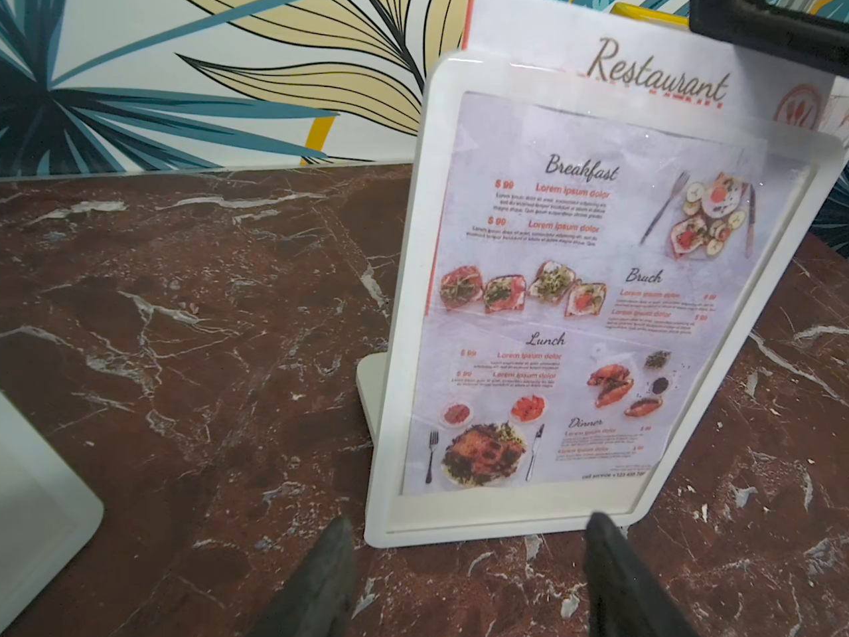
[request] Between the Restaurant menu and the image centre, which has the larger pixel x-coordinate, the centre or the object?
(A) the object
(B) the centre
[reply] A
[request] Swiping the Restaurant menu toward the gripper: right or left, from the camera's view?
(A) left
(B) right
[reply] A
